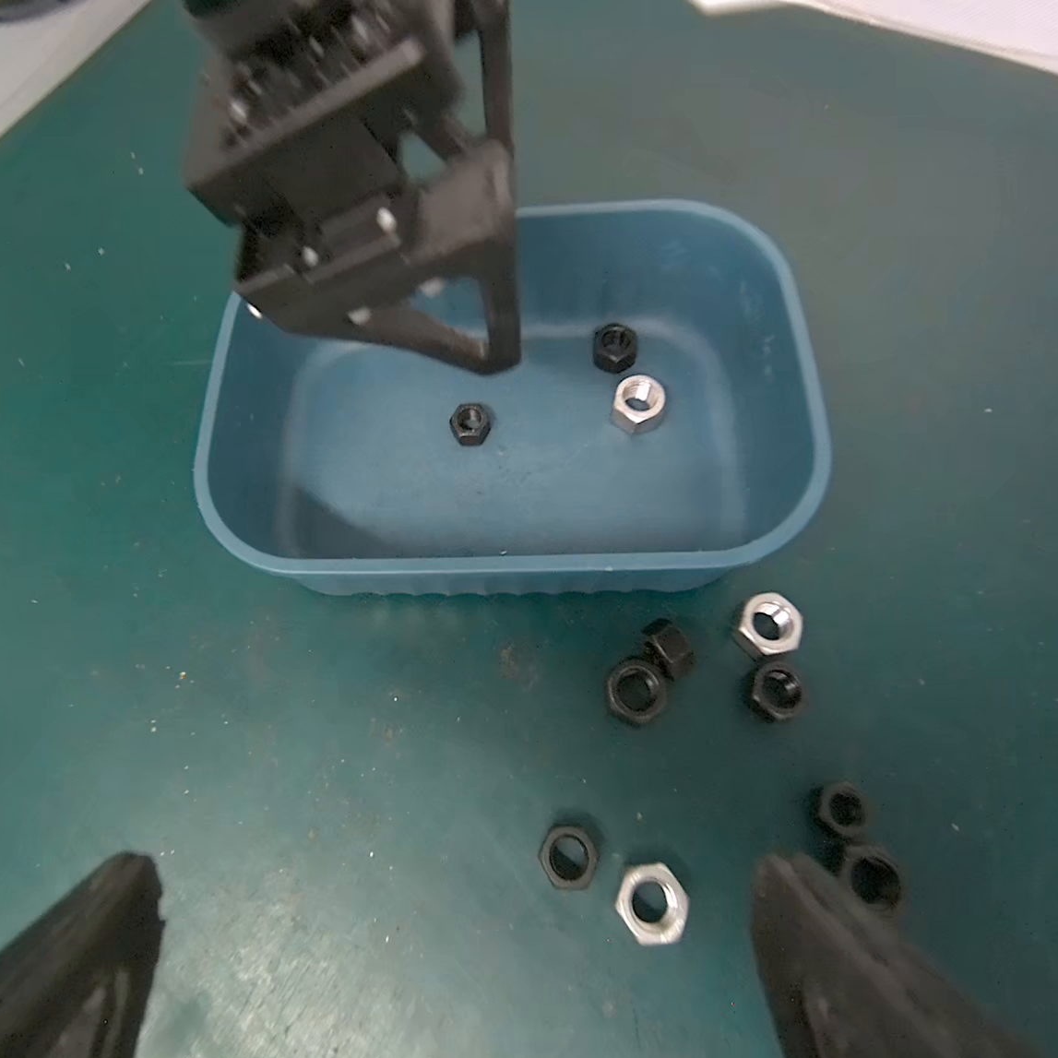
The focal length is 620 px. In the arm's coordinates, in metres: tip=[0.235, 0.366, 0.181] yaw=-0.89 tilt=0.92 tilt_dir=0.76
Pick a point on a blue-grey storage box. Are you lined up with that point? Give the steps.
Blue-grey storage box: at (348, 497)
Spot straight below the gripper: (488, 877)
Error right in the picture ≈ -0.067 m
Error up in the picture ≈ 0.161 m
Picture right, in the arm's axes = (cos(yaw), sin(yaw)) = (cos(-0.89), sin(-0.89)) = (0.629, -0.777)
Picture up, in the arm's axes = (-sin(yaw), cos(yaw)) = (0.777, 0.629)
Move = error right × picture right + error up × picture up = -0.067 × (0.629, -0.777) + 0.161 × (0.777, 0.629) = (0.083, 0.153) m
Target = tip + move = (0.235, 0.366) + (0.083, 0.153) = (0.318, 0.519) m
Length of the move = √(0.083² + 0.153²) = 0.174 m
Lined up (within 0.02 m)? 0.174 ≥ 0.02, so no
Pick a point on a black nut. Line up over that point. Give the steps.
Black nut: at (612, 343)
Spot straight below the gripper: (488, 877)
Error right in the picture ≈ 0.073 m
Error up in the picture ≈ 0.239 m
Picture right, in the arm's axes = (cos(yaw), sin(yaw)) = (cos(-0.89), sin(-0.89)) = (0.629, -0.777)
Picture up, in the arm's axes = (-sin(yaw), cos(yaw)) = (0.777, 0.629)
Move = error right × picture right + error up × picture up = 0.073 × (0.629, -0.777) + 0.239 × (0.777, 0.629) = (0.232, 0.094) m
Target = tip + move = (0.235, 0.366) + (0.232, 0.094) = (0.467, 0.460) m
Length of the move = √(0.232² + 0.094²) = 0.250 m
Lined up to begin with (within 0.02 m)? 0.250 ≥ 0.02, so no
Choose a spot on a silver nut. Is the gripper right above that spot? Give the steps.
Silver nut: at (661, 932)
Spot straight below the gripper: (488, 877)
Error right in the picture ≈ 0.065 m
Error up in the picture ≈ -0.017 m
Picture right, in the arm's axes = (cos(yaw), sin(yaw)) = (cos(-0.89), sin(-0.89)) = (0.629, -0.777)
Picture up, in the arm's axes = (-sin(yaw), cos(yaw)) = (0.777, 0.629)
Move = error right × picture right + error up × picture up = 0.065 × (0.629, -0.777) + (-0.017) × (0.777, 0.629) = (0.028, -0.061) m
Target = tip + move = (0.235, 0.366) + (0.028, -0.061) = (0.263, 0.305) m
Length of the move = √(0.028² + (-0.061)²) = 0.067 m
Lined up (within 0.02 m)? 0.067 ≥ 0.02, so no
